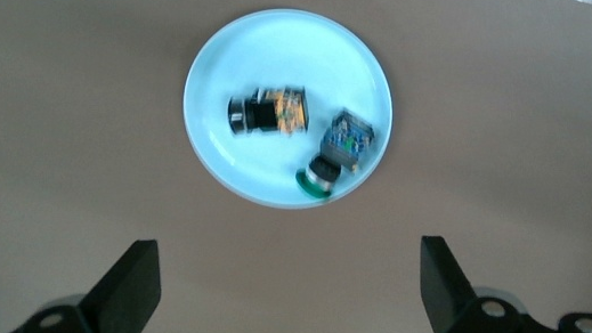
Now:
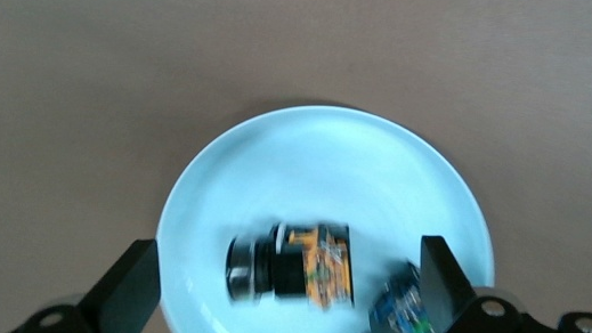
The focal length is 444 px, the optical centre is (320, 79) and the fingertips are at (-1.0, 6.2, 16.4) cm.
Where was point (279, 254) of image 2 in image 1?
[259, 104]
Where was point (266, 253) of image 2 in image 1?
[252, 104]
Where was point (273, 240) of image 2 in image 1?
[255, 95]
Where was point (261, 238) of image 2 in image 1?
[249, 96]
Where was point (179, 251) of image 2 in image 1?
[198, 110]
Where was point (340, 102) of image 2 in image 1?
[295, 6]
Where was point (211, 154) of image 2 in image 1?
[213, 45]
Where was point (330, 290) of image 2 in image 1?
[292, 123]
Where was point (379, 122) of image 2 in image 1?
[321, 20]
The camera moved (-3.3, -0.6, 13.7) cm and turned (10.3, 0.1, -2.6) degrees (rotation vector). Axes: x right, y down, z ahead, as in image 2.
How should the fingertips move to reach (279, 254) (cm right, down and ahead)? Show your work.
In image 1: (259, 104)
Lens distortion: small
Without the rotation = (259, 104) rotated by (-10.3, -0.1, 2.6) degrees = (254, 183)
Shift in y = 183 − 254 = -71 px
Pixels from centre = 183 − 79 = 104 px
Depth = (focal length × move down − pixels from centre × move ahead) / shift = (444 × (-0.6) − 104 × 13.7) / (-71) = (-266.4 − 1424.8) / (-71) = -1691.2 / (-71) = 23.8 cm
Right of the camera = (x − centre x) × depth / focal length = (279 − 320) × 23.8 / 444 = -2.2 cm
Down from the camera = (y − centre y) × depth / focal length = (254 − 79) × 23.8 / 444 = 9.4 cm
From the fingertips = (right, down, depth) − fingertips = (-2.2, 9.4, 23.8) − (-1.0, 6.2, 16.4) = (-1.2, 3.2, 7.4) cm
Between the fingers? no
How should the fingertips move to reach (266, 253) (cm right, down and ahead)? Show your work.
In image 1: (252, 104)
Lens distortion: small
Without the rotation = (252, 104) rotated by (-10.3, -0.1, 2.6) degrees = (246, 183)
Shift in y = 183 − 253 = -70 px
Pixels from centre = 183 − 79 = 104 px
Depth = (focal length × move down − pixels from centre × move ahead) / shift = (444 × (-0.6) − 104 × 13.7) / (-70) = (-266.4 − 1424.8) / (-70) = -1691.2 / (-70) = 24.2 cm
Right of the camera = (x − centre x) × depth / focal length = (266 − 320) × 24.2 / 444 = -2.9 cm
Down from the camera = (y − centre y) × depth / focal length = (253 − 79) × 24.2 / 444 = 9.5 cm
From the fingertips = (right, down, depth) − fingertips = (-2.9, 9.5, 24.2) − (-1.0, 6.2, 16.4) = (-1.9, 3.3, 7.8) cm
Between the fingers? no
